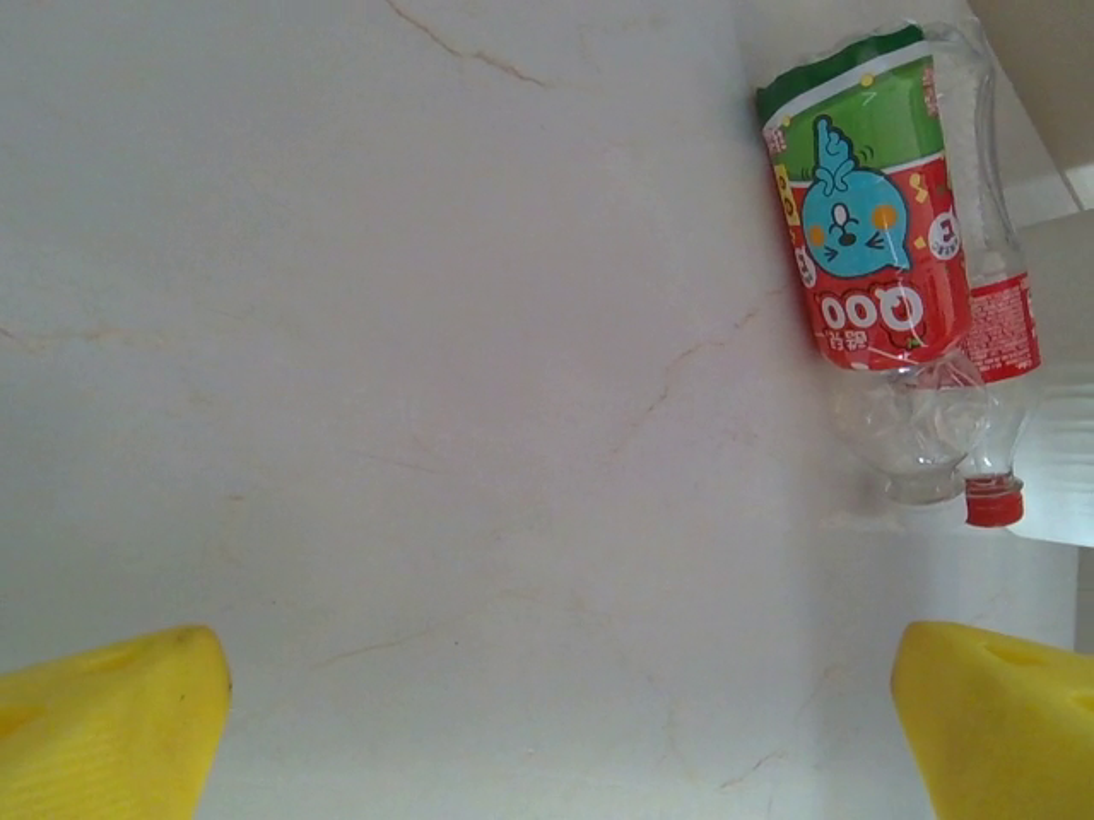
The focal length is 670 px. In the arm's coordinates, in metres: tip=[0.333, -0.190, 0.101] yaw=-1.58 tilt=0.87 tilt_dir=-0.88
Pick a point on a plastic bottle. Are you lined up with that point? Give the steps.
Plastic bottle: at (852, 128)
Spot straight below the gripper: (317, 581)
Offset right in the picture ≈ 0.172 m
Offset up in the picture ≈ 0.144 m
Picture right, in the arm's axes = (cos(yaw), sin(yaw)) = (cos(-1.58), sin(-1.58)) = (-0.009, -1.000)
Picture up, in the arm's axes = (-sin(yaw), cos(yaw)) = (1.000, -0.009)
Move = offset right × picture right + offset up × picture up = 0.172 × (-0.009, -1.000) + 0.144 × (1.000, -0.009) = (0.142, -0.173) m
Goal = tip + move = (0.333, -0.190) + (0.142, -0.173) = (0.475, -0.363) m
Length of the move = √(0.142² + (-0.173)²) = 0.224 m
Lined up (within 0.02 m)? 0.224 ≥ 0.02, so no
